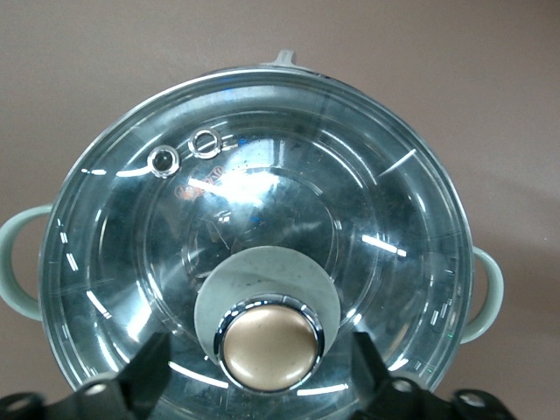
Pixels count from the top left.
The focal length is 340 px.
| the lid seen at 121,227 separation from fingertips (inches) | 4.1 |
